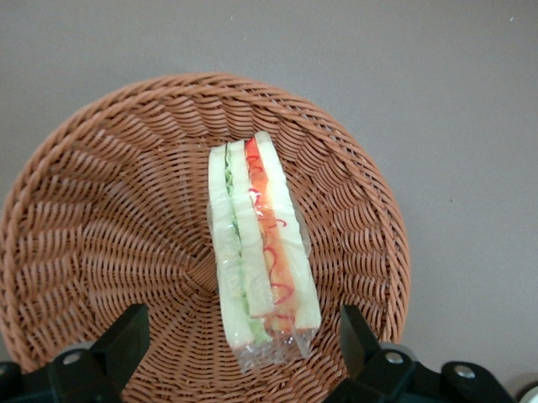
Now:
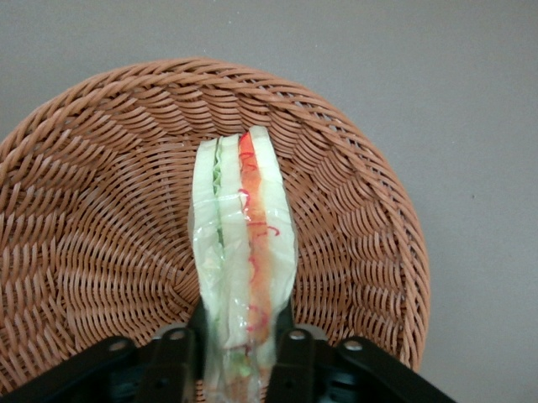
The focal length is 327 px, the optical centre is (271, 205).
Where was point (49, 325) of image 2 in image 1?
[73, 302]
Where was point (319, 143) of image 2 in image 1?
[320, 149]
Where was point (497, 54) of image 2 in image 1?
[475, 77]
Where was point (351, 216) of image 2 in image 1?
[345, 213]
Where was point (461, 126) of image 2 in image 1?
[443, 138]
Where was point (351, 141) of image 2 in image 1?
[348, 149]
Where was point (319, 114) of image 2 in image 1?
[322, 126]
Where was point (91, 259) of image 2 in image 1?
[113, 245]
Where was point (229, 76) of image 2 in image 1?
[246, 90]
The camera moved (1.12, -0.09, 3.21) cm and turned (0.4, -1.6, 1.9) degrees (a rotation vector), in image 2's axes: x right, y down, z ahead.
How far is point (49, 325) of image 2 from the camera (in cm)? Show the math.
In image 1: (73, 302)
Lens distortion: small
Corrected for the turn = (73, 302) rotated by (-0.4, 1.6, -1.9) degrees = (88, 309)
Disparity in x = 88 − 49 = 39 px
Pixels from centre = 88 − 271 = -183 px
Depth = (focal length × move right − pixels from centre × move ahead) ÷ disparity = (327 × 1.12 − (-183) × 3.21) ÷ 39 = (366.24 − (-587.43)) ÷ 39 = 953.67 ÷ 39 = 24.5 cm
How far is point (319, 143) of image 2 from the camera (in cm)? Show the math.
In image 1: (320, 149)
Lens distortion: small
Corrected for the turn = (320, 149) rotated by (-0.4, 1.6, -1.9) degrees = (327, 149)
Disparity in x = 327 − 319 = 8 px, too small to triangulate
Depth by eye ≈ 20.0 cm
